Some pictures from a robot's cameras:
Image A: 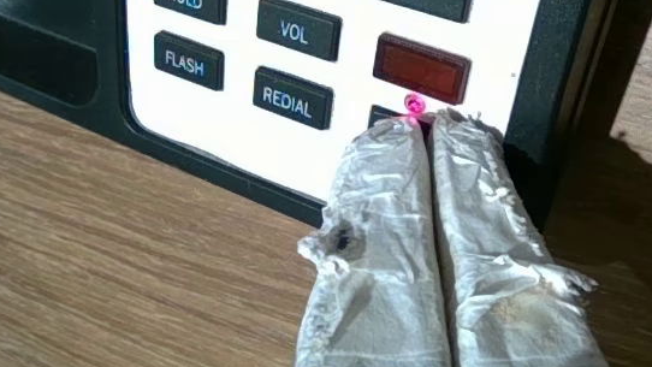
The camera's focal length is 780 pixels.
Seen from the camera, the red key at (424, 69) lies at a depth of 11.4cm.
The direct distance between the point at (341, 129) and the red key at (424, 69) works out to 1.9cm.
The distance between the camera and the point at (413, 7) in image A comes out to 11.1cm.
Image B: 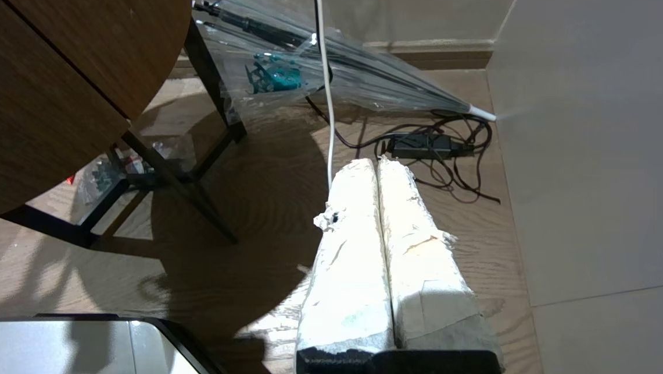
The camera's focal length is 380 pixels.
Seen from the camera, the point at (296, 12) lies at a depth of 66.9cm.
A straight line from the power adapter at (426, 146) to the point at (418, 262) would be 69.1cm long.
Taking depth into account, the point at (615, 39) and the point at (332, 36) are 42.9cm apart.
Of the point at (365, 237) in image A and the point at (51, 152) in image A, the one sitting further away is the point at (51, 152) in image A.
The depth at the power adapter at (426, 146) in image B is 74.4cm.
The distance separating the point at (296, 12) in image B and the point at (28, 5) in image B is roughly 52.5cm.
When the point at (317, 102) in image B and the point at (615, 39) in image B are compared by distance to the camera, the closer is the point at (615, 39) in image B.
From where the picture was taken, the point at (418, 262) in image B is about 8.2cm away.
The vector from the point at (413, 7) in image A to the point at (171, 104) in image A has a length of 5.4cm.
